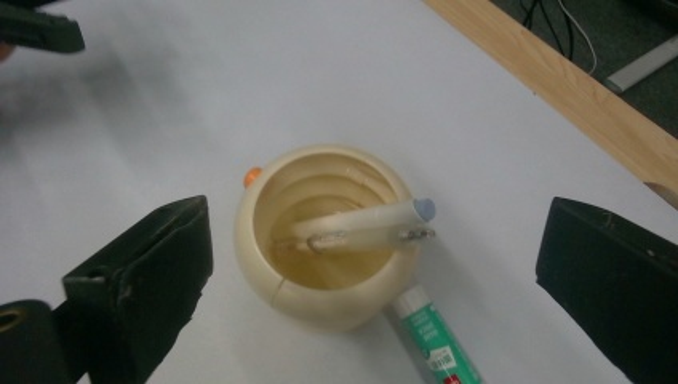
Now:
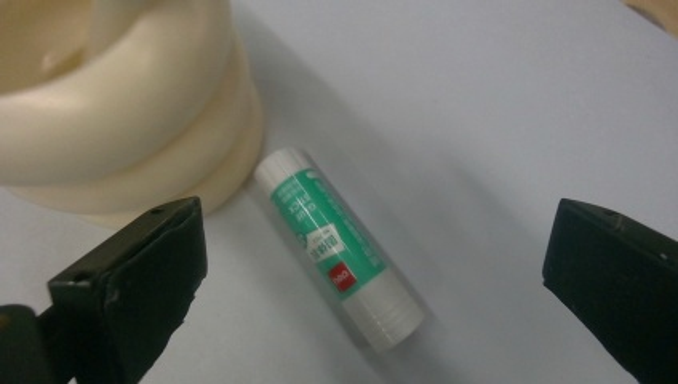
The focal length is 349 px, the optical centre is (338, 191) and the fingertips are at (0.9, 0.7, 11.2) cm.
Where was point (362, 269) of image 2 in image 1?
[468, 381]
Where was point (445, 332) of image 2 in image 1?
out of view
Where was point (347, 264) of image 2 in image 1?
[458, 376]
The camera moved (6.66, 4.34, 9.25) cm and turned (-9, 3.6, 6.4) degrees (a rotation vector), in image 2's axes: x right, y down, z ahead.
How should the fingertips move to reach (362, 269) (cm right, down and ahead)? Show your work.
In image 1: (468, 381)
Lens distortion: small
Corrected for the turn = (468, 381) rotated by (9, -3.6, -6.4) degrees = (452, 299)
Disparity in x = 452 - 362 = 90 px
Pixels from centre = 452 - 338 = 114 px
Depth = (focal length × move right - pixels from centre × move ahead) / disparity = (349 × 6.66 - 114 × 9.25) / 90 = (2324.34 - 1054.5) / 90 = 1269.84 / 90 = 14.1 cm
Right of the camera = (x - centre x) × depth / focal length = (362 - 338) × 14.1 / 349 = 1.0 cm
Down from the camera = (y - centre y) × depth / focal length = (269 - 191) × 14.1 / 349 = 3.2 cm
Offset = (right, down, depth) - fingertips = (1.0, 3.2, 14.1) - (0.9, 0.7, 11.2) = (0.1, 2.5, 2.9) cm
Between the fingers? no
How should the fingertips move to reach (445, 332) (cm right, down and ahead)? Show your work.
In image 1: out of view, so can't triangulate
Depth ≈ 15.8 cm
Right of the camera = (x - centre x) × depth / focal length = (445 - 338) × 15.8 / 349 = 4.8 cm
Down from the camera = (y - centre y) × depth / focal length = (332 - 191) × 15.8 / 349 = 6.4 cm
Offset = (right, down, depth) - fingertips = (4.8, 6.4, 15.8) - (0.9, 0.7, 11.2) = (3.9, 5.7, 4.6) cm
Between the fingers? no
